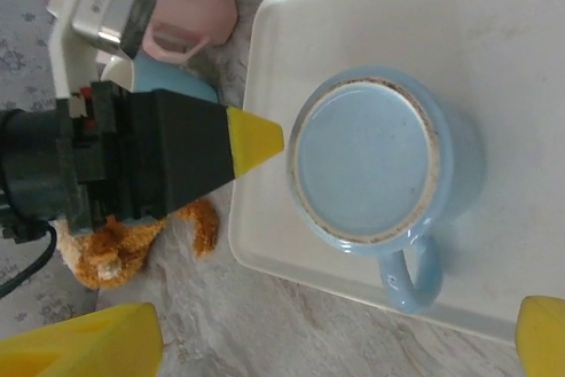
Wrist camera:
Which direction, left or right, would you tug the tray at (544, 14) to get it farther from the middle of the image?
Right.

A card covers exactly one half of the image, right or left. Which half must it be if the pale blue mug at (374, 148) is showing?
Left.

